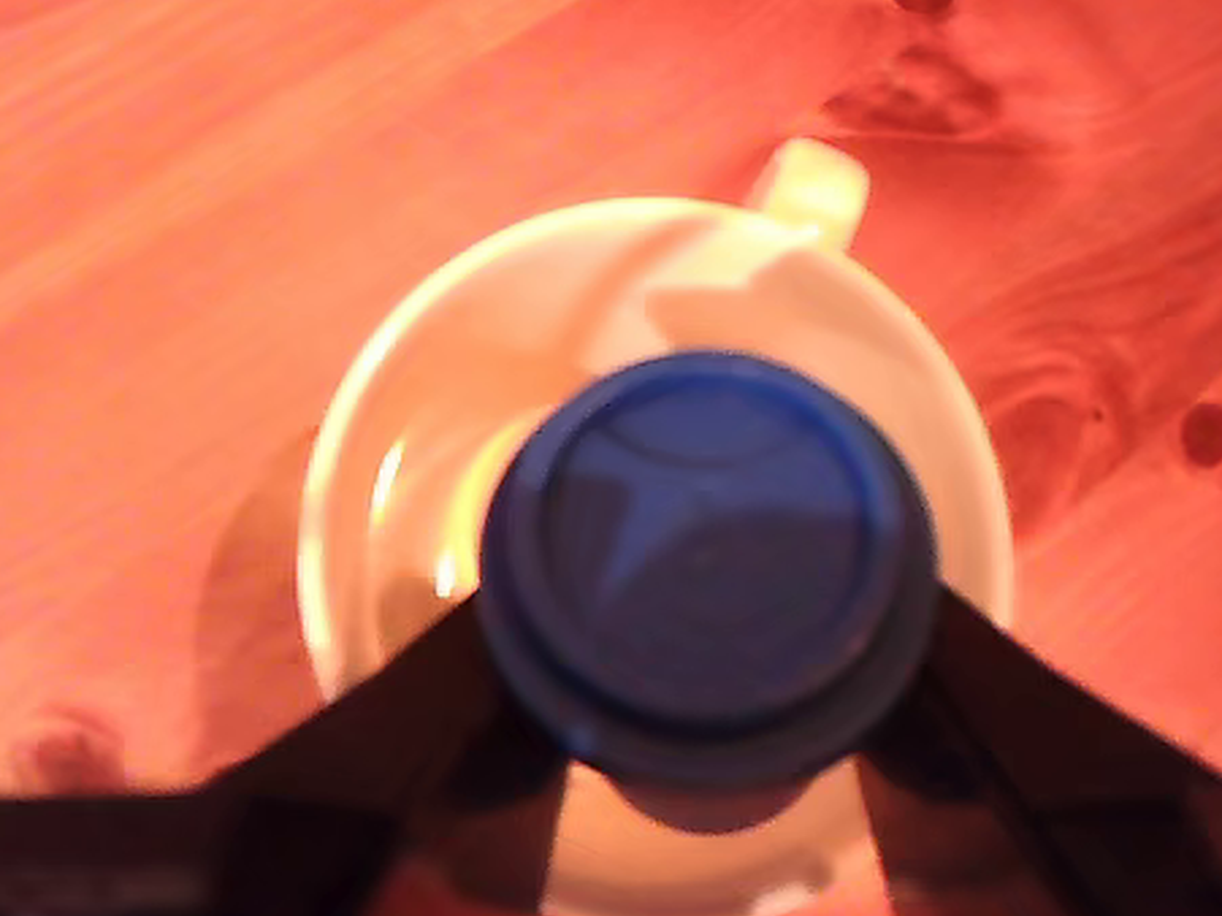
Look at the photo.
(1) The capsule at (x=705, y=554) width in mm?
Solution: 34
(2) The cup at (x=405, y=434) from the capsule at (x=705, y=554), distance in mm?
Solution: 69
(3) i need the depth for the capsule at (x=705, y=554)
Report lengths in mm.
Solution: 89
